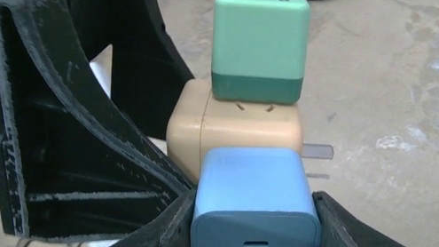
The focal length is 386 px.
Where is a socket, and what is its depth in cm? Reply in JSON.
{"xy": [230, 128], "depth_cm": 15.7}
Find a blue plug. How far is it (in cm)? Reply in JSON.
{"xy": [256, 208], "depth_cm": 12.0}
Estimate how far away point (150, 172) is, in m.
0.15
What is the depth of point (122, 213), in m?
0.16
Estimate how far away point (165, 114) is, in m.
0.21
